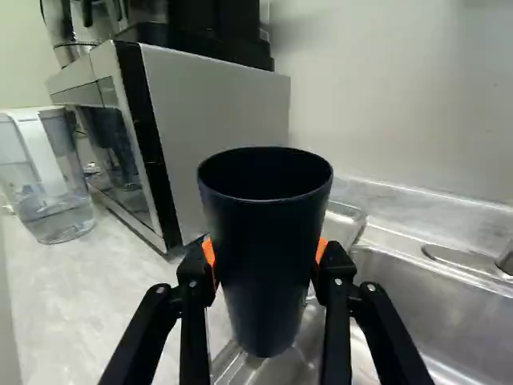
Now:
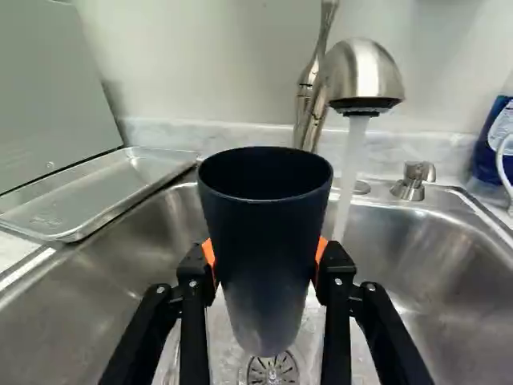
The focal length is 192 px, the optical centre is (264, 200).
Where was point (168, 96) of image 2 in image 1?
[340, 153]
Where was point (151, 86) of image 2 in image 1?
[325, 142]
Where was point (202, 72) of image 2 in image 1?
[389, 137]
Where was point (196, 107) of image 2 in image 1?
[368, 166]
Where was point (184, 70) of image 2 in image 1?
[368, 133]
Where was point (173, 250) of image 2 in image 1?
hidden
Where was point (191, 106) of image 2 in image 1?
[362, 164]
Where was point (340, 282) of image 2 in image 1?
on the gripper
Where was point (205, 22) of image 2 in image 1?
[412, 94]
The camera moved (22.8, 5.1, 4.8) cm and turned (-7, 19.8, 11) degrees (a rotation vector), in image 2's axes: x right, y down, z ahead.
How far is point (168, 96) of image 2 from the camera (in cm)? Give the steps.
Same point in image 1: (340, 153)
Lens distortion: small
Without the rotation = (340, 153) rotated by (7, -19.8, -11) degrees = (260, 124)
Shift in x = 260 - 168 = 92 px
Pixels from centre = 260 - 264 = -4 px
Depth = (focal length * move right - pixels from centre * move ahead) / shift = (192 * 22.8 - (-4) * 4.8) / 92 = (4377.6 - (-19.2)) / 92 = 4396.8 / 92 = 47.8 cm
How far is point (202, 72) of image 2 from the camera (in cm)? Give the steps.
Same point in image 1: (389, 137)
Lens distortion: small
Without the rotation = (389, 137) rotated by (7, -19.8, -11) degrees = (299, 105)
Shift in x = 299 - 202 = 97 px
Pixels from centre = 299 - 264 = 35 px
Depth = (focal length * move right - pixels from centre * move ahead) / shift = (192 * 22.8 - 35 * 4.8) / 97 = (4377.6 - 168) / 97 = 4209.6 / 97 = 43.4 cm
